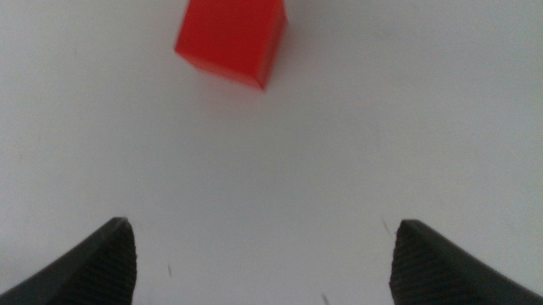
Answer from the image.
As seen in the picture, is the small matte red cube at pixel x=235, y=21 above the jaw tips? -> Yes.
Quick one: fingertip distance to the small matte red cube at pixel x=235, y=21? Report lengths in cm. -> 15.0 centimeters.
